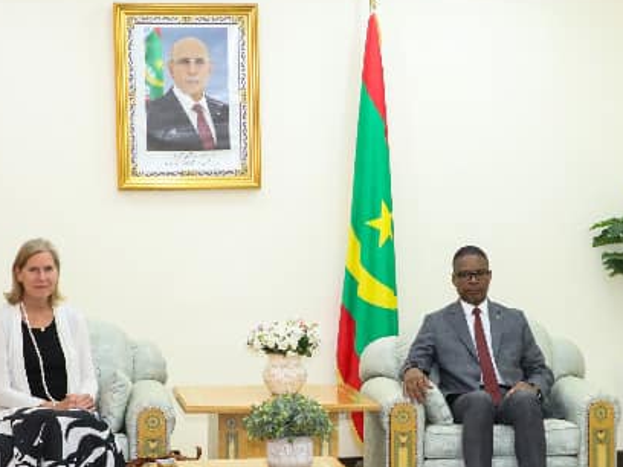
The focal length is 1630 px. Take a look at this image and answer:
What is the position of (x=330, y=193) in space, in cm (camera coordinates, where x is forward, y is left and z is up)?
(898, -11, 22)

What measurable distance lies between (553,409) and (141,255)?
242cm

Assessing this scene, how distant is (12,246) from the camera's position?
867 cm

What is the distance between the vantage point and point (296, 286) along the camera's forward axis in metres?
8.97

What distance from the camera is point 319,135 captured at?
896 cm

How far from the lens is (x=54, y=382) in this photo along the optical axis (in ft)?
23.7

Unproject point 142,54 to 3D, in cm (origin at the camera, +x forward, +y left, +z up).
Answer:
(878, 89, 95)

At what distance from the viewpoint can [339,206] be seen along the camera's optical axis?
8995mm

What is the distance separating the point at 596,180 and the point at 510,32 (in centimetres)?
97

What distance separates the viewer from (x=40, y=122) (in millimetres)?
8706

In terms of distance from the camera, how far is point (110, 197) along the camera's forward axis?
8.79 m

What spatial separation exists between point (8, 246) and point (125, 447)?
5.92ft

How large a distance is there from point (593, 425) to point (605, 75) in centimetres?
254

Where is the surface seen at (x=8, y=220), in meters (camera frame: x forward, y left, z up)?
(8.68, 1.59, 0.07)

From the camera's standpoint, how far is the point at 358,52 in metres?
8.97

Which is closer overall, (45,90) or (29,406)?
(29,406)

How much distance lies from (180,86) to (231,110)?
299 millimetres

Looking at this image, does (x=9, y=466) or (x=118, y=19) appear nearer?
(x=9, y=466)

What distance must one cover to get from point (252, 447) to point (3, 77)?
8.29 ft

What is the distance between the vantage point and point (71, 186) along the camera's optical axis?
874cm
